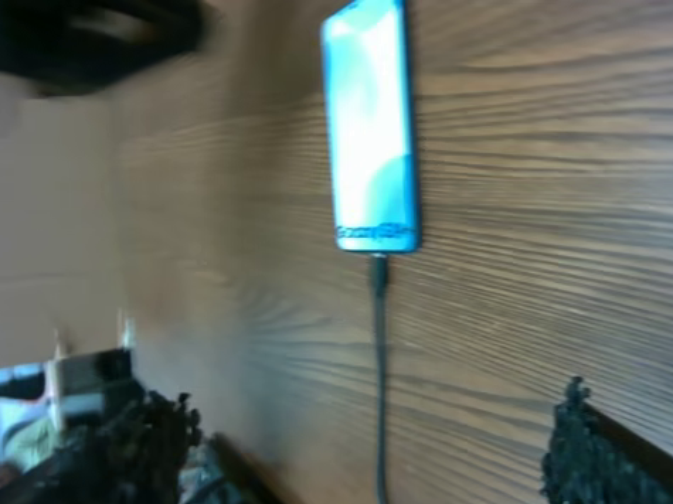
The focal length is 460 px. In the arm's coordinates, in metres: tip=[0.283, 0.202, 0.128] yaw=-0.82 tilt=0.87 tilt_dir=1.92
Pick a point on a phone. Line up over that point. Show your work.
Phone: pixel (366, 34)
Spot straight below the gripper: (625, 309)
Gap right in the picture ≈ -0.154 m
Gap up in the picture ≈ 0.143 m
Picture right, in the arm's axes = (cos(yaw), sin(yaw)) = (cos(-0.82), sin(-0.82)) = (0.682, -0.731)
Picture up, in the arm's axes = (-sin(yaw), cos(yaw)) = (0.731, 0.682)
Move = gap right × picture right + gap up × picture up = -0.154 × (0.682, -0.731) + 0.143 × (0.731, 0.682) = (0.000, 0.210) m
Target = tip + move = (0.283, 0.202) + (0.000, 0.210) = (0.283, 0.412) m
Distance to move = √(0.000² + 0.210²) = 0.210 m
Lined up to begin with (within 0.02 m)? 0.210 ≥ 0.02, so no
